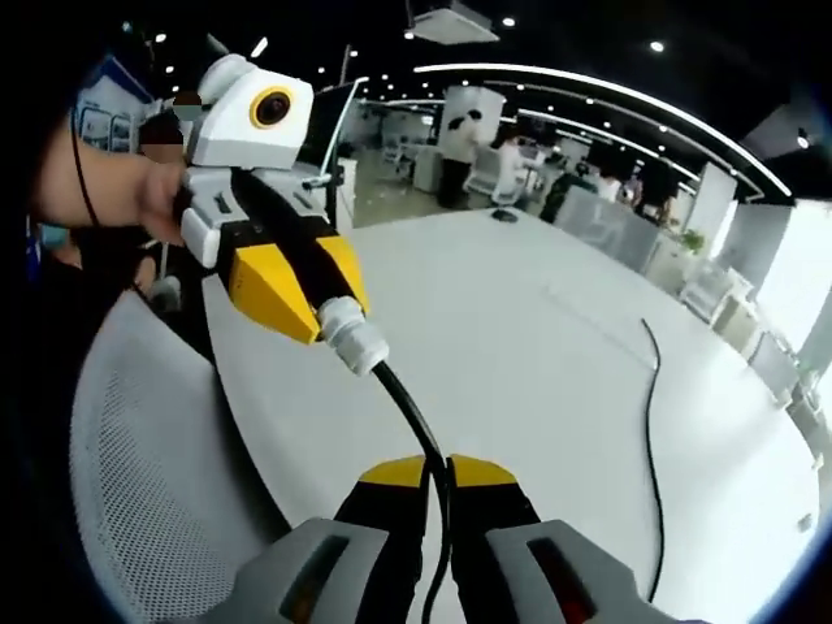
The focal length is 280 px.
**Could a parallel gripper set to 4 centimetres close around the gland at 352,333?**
Yep

